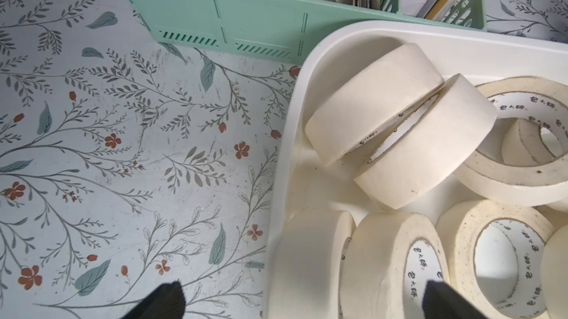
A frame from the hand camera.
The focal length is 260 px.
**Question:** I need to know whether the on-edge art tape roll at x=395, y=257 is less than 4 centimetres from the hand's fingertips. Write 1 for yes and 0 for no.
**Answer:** 0

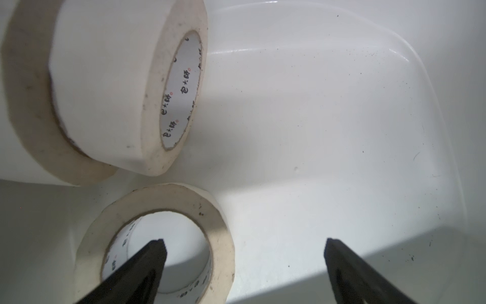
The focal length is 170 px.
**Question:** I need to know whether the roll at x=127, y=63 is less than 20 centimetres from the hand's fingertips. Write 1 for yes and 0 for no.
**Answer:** 1

